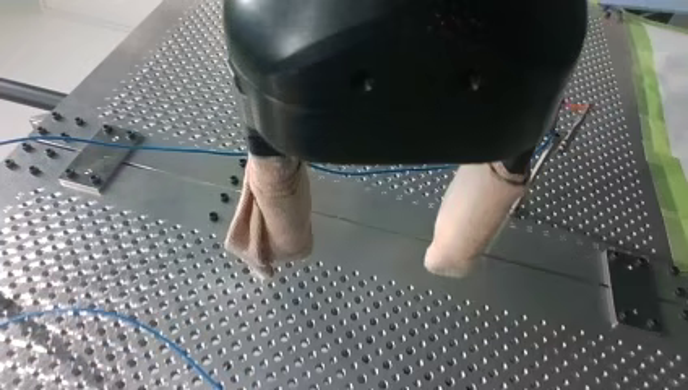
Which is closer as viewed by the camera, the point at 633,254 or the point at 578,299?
the point at 578,299

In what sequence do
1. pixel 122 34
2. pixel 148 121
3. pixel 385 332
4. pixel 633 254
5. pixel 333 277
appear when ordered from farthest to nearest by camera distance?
pixel 122 34
pixel 148 121
pixel 633 254
pixel 333 277
pixel 385 332

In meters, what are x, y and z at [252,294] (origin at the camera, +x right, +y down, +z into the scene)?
(-0.097, 0.084, 0.492)

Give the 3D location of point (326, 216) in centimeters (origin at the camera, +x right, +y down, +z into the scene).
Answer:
(-2.6, 0.8, 56.8)

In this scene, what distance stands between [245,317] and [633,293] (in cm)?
41.9

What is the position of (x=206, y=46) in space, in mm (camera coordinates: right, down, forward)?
(-218, -250, 756)

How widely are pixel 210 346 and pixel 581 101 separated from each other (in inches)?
25.76

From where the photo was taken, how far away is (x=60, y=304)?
462 millimetres

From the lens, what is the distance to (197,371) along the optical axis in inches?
17.17

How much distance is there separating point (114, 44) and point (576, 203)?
5.709ft

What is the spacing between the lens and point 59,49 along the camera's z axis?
5.723 feet

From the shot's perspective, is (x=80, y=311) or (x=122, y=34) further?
(x=122, y=34)

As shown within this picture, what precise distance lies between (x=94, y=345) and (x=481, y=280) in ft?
1.262

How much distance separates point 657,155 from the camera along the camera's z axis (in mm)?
716

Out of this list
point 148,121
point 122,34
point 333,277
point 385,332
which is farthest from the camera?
point 122,34

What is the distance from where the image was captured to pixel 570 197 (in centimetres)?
63.7

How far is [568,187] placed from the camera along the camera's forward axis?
0.649m

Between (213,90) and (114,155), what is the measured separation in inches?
6.76

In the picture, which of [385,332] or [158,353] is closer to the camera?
[158,353]

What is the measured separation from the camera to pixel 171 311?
47.0cm

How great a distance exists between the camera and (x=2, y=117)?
1.569 metres

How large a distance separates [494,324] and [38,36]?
6.388 feet

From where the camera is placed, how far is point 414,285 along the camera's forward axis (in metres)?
0.522
